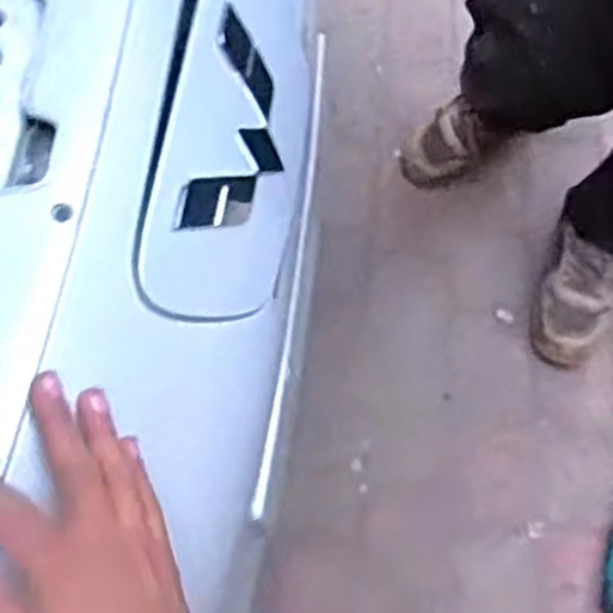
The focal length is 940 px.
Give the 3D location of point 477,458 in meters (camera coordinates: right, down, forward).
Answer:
(0.243, 0.211, 1.364)

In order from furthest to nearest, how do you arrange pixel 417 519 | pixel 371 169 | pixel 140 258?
pixel 371 169 > pixel 417 519 > pixel 140 258

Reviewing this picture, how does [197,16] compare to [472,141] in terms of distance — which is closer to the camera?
[197,16]

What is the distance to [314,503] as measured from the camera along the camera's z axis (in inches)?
51.74

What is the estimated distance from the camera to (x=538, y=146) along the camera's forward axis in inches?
57.80

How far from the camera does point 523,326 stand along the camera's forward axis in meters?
1.416

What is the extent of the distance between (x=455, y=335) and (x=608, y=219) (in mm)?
280

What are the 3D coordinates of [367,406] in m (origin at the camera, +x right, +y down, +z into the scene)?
(0.087, 0.139, 1.358)

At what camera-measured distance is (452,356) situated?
1403 mm

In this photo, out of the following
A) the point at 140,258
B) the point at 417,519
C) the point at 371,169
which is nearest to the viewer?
the point at 140,258

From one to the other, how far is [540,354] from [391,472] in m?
0.286

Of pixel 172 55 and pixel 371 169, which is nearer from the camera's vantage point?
pixel 172 55

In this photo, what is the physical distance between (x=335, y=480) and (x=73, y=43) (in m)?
0.837

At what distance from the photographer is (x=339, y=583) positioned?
1296mm

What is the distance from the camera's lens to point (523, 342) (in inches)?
55.53

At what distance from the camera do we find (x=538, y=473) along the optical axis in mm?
1358

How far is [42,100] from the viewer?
606mm

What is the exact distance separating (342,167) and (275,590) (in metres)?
0.617

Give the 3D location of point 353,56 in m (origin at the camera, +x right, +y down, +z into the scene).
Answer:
(0.078, -0.415, 1.530)

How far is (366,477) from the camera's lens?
1.328 meters

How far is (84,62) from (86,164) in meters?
0.078

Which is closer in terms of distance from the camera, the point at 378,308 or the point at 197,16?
the point at 197,16

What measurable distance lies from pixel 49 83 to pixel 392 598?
90.7 cm
